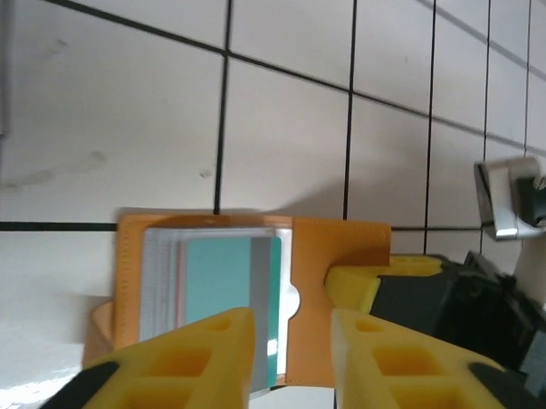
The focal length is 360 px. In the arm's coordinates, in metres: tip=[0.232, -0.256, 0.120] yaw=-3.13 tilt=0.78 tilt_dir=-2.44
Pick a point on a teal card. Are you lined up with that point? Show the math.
Teal card: pixel (217, 278)
Where the gripper would land if it went straight down: (166, 265)
Offset right in the image ≈ 0.026 m
Offset up in the image ≈ -0.009 m
Image right, in the arm's axes = (cos(yaw), sin(yaw)) = (cos(-3.13), sin(-3.13)) = (-1.000, -0.012)
Image up, in the arm's axes = (-sin(yaw), cos(yaw)) = (0.012, -1.000)
Move = offset right × image right + offset up × image up = 0.026 × (-1.000, -0.012) + (-0.009) × (0.012, -1.000) = (-0.026, 0.009) m
New position = tip + move = (0.232, -0.256) + (-0.026, 0.009) = (0.206, -0.247) m
Distance to move = √((-0.026)² + 0.009²) = 0.028 m
Lined up (within 0.02 m)? 0.028 ≥ 0.02, so no
